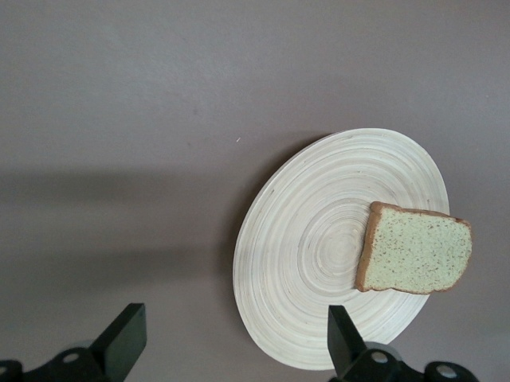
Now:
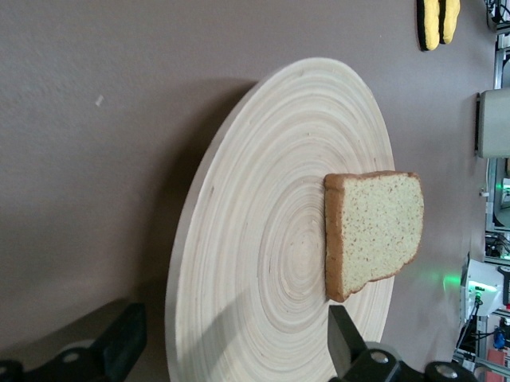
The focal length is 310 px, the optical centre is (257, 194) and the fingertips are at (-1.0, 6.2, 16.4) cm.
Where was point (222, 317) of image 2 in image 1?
[268, 255]
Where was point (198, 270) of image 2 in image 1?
[257, 225]
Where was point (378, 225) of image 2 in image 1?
[411, 250]
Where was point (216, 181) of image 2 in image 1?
[276, 187]
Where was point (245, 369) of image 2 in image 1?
[275, 292]
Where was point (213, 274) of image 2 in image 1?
[267, 231]
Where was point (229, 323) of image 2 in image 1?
[272, 260]
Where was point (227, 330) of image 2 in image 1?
[269, 263]
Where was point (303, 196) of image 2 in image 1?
[348, 210]
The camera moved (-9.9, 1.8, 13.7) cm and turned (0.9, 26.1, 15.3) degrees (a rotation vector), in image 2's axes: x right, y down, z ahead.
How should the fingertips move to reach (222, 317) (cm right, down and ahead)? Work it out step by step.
In image 1: (268, 255)
Lens distortion: small
Corrected for the turn = (268, 255) rotated by (-0.9, -26.1, -15.3) degrees = (139, 280)
Parallax in x = 139 - 222 = -83 px
Pixels from centre = 139 - 257 = -118 px
Depth = (focal length * move right - pixels from centre * move ahead) / parallax = (310 * (-9.9) - (-118) * 13.7) / (-83) = (-3069 - (-1616.6)) / (-83) = -1452.4 / (-83) = 17.5 cm
Right of the camera = (x - centre x) * depth / focal length = (222 - 257) * 17.5 / 310 = -2.0 cm
Down from the camera = (y - centre y) * depth / focal length = (317 - 194) * 17.5 / 310 = 6.9 cm
From the fingertips = (right, down, depth) - fingertips = (-2.0, 6.9, 17.5) - (-1.0, 6.2, 16.4) = (-1.0, 0.7, 1.1) cm
Between the fingers? maybe
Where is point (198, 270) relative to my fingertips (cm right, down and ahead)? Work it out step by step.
In image 1: (257, 225)
Lens distortion: small
Corrected for the turn = (257, 225) rotated by (-0.9, -26.1, -15.3) degrees = (117, 253)
Parallax in x = 117 - 198 = -81 px
Pixels from centre = 117 - 257 = -140 px
Depth = (focal length * move right - pixels from centre * move ahead) / parallax = (310 * (-9.9) - (-140) * 13.7) / (-81) = (-3069 - (-1918)) / (-81) = -1151 / (-81) = 14.2 cm
Right of the camera = (x - centre x) * depth / focal length = (198 - 257) * 14.2 / 310 = -2.7 cm
Down from the camera = (y - centre y) * depth / focal length = (270 - 194) * 14.2 / 310 = 3.5 cm
From the fingertips = (right, down, depth) - fingertips = (-2.7, 3.5, 14.2) - (-1.0, 6.2, 16.4) = (-1.7, -2.7, -2.2) cm
Between the fingers? no
